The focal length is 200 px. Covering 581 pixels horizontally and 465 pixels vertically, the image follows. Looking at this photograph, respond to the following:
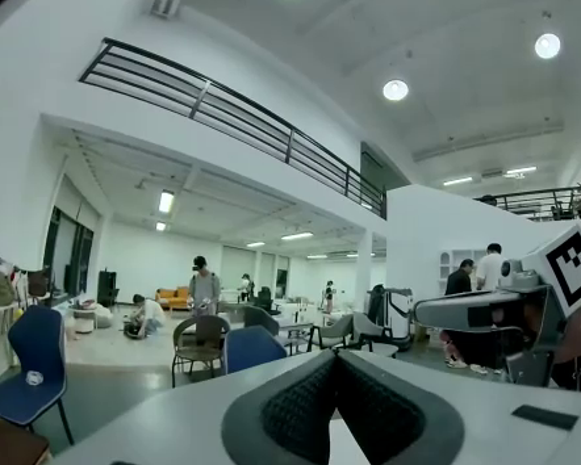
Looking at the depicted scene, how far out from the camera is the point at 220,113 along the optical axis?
3.047 metres

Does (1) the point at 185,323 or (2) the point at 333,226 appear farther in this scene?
(2) the point at 333,226

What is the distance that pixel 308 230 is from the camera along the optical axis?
19.853ft

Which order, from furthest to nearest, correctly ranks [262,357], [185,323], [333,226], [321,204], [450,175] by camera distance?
[450,175], [333,226], [321,204], [185,323], [262,357]

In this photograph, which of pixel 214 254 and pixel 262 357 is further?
pixel 214 254

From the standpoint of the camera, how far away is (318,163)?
13.897 feet

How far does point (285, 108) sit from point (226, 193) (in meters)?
2.154

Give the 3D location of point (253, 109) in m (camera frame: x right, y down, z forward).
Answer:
(-0.746, -2.232, 3.446)

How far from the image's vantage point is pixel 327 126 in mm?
4789

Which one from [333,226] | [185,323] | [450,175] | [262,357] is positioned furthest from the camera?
[450,175]

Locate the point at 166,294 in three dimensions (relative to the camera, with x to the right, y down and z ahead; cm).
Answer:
(-484.0, 224.8, 710.5)

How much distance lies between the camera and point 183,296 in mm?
7222

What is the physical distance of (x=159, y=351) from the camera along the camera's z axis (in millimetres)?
2994

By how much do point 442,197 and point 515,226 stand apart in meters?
1.974

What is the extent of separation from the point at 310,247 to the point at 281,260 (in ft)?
4.462

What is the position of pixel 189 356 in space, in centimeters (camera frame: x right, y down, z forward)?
(-101.2, 114.1, 165.9)

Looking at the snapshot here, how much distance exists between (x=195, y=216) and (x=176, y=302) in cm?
334.8

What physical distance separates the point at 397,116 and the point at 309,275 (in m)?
6.863

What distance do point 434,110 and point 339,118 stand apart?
3461mm

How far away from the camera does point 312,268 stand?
316.41 inches

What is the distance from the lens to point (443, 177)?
26.692ft

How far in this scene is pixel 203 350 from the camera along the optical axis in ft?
6.246

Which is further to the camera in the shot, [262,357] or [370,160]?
[370,160]
